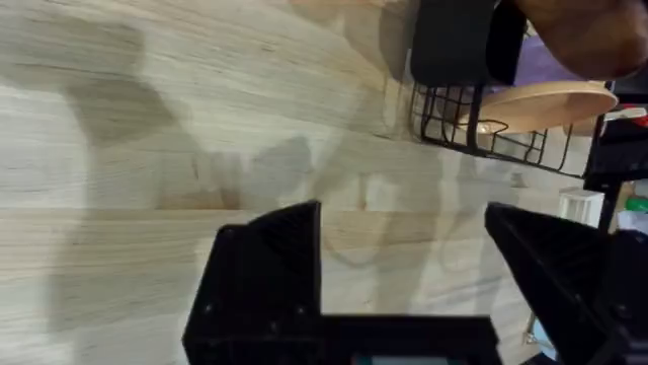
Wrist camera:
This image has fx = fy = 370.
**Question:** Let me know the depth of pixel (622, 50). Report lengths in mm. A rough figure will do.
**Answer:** 245 millimetres.

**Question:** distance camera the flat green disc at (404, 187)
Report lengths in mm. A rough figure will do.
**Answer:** Not in the image.

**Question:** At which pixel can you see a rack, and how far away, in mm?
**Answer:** (486, 128), 555 millimetres

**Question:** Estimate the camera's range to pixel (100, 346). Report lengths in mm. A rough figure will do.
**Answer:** 288 millimetres.

